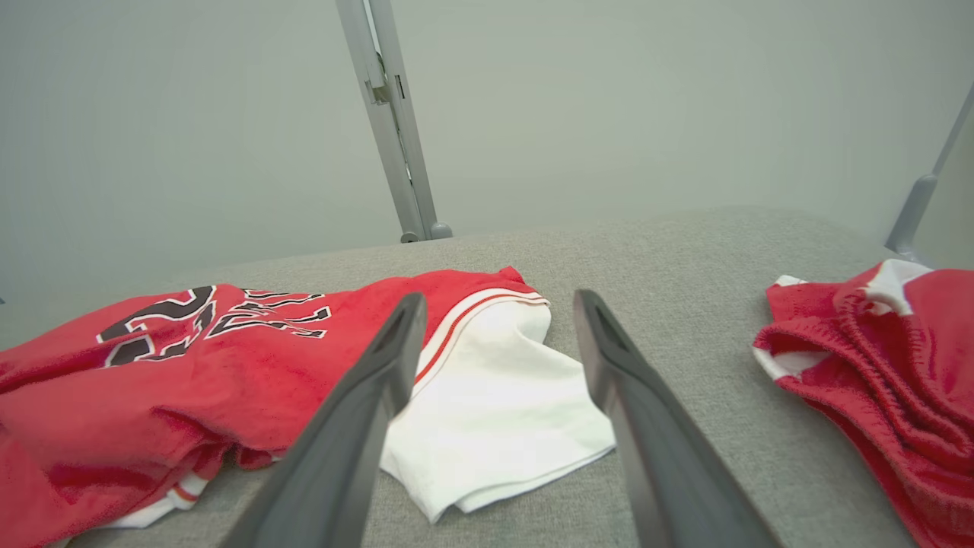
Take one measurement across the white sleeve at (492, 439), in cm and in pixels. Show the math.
True span ~ 8.5 cm
Endpoints: (446, 347), (520, 494)
Span in the image = sqrt((520 - 446)**2 + (494 - 347)**2) = 165 px
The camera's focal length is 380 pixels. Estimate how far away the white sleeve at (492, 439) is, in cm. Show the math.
Depth = focal length * true span / span in the image = 380 * 8.5 / 165 = 19.6 cm
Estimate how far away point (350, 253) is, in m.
0.40
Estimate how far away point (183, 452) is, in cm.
15.4
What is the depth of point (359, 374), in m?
0.08
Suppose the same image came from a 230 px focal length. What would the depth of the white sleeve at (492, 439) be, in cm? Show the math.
Depth = focal length * true span / span in the image = 230 * 8.5 / 165 = 11.8 cm
